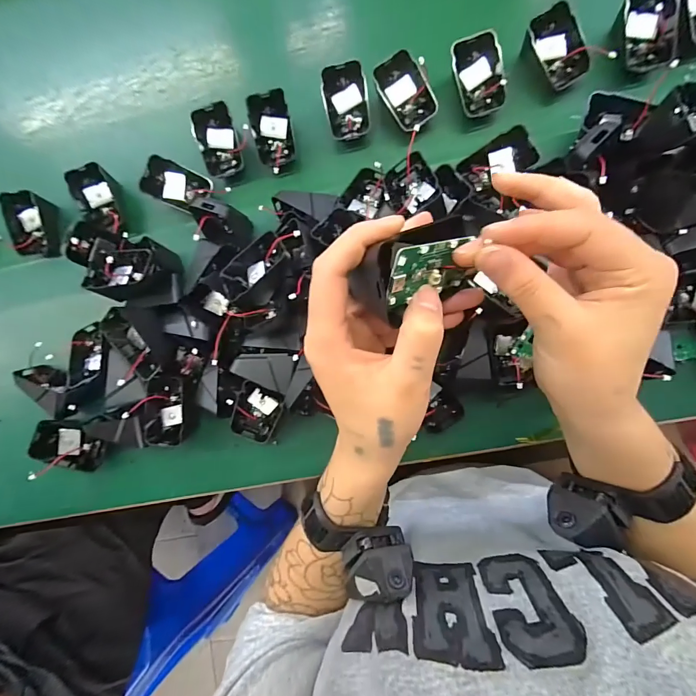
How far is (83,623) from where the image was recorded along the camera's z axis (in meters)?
0.458

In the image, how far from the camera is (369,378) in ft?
0.632

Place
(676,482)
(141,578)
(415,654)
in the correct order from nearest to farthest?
(415,654) → (676,482) → (141,578)

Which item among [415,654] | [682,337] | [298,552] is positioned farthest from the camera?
[682,337]

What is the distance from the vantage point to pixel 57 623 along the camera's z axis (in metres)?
0.440

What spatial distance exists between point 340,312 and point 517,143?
28.4 centimetres

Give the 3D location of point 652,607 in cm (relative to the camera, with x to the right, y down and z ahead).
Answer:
(15.4, 13.2, 18.9)

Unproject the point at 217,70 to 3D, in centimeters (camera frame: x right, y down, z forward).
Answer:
(-15.5, -33.0, 44.2)

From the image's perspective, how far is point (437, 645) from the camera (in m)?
0.202

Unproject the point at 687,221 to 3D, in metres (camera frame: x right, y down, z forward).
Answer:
(0.283, -0.106, 0.310)

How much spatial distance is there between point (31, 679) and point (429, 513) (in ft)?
1.609

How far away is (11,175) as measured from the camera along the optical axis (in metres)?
1.045

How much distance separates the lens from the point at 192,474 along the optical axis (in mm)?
425

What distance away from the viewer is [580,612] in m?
0.199

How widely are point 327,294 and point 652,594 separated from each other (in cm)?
22.9

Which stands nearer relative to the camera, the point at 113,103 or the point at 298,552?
the point at 298,552

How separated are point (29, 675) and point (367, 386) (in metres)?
0.559

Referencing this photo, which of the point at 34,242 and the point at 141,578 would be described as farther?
the point at 141,578

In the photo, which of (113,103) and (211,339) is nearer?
(211,339)

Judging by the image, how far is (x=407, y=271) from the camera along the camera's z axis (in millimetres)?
176

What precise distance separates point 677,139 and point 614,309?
23.8cm

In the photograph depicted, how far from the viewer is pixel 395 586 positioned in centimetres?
22.6

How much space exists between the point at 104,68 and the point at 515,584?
3.892 feet
